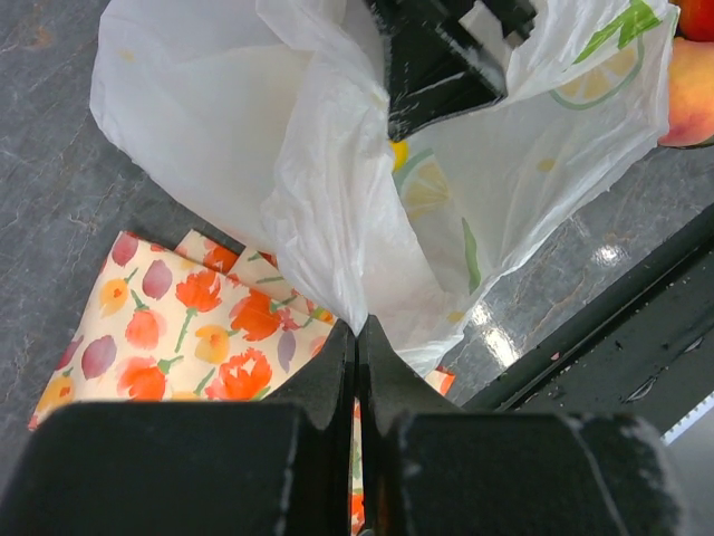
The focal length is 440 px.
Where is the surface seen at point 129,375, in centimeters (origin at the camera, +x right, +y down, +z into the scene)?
(-16.7, 7.6, 31.1)

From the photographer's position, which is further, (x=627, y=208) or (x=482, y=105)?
(x=627, y=208)

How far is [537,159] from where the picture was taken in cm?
27.7

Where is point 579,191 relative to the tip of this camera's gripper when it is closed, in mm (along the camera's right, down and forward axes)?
(134, -66, 117)

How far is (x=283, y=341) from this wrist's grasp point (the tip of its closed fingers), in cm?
19.4

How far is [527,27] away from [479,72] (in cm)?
3.1

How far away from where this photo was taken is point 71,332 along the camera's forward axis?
1.093ft

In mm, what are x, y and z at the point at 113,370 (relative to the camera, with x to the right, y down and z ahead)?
(-177, 71, 307)

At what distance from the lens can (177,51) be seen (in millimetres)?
297

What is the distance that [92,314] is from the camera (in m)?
0.307

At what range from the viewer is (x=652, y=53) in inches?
9.48

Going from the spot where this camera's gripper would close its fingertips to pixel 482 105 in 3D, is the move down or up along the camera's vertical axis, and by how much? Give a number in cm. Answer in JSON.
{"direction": "up", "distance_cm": 10.2}

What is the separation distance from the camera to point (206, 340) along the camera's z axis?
1.058 feet

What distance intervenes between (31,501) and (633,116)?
30.2 cm

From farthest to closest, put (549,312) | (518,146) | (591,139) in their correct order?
(549,312)
(518,146)
(591,139)

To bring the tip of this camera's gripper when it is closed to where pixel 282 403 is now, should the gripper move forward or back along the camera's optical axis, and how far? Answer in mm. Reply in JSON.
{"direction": "back", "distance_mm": 114}

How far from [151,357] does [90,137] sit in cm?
17.5

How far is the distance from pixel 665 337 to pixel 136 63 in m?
0.504

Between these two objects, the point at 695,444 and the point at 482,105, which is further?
the point at 695,444

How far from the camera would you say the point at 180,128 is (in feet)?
1.017

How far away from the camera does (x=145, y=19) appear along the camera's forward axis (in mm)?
293

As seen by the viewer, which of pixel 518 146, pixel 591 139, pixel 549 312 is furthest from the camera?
pixel 549 312

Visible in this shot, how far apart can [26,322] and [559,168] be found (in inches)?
15.56

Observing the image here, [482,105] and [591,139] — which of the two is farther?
[591,139]

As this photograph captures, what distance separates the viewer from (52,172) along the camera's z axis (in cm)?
32.9

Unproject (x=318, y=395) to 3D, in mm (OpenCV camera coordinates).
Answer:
(-8, 23, 81)

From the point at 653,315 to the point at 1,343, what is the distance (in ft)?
1.827
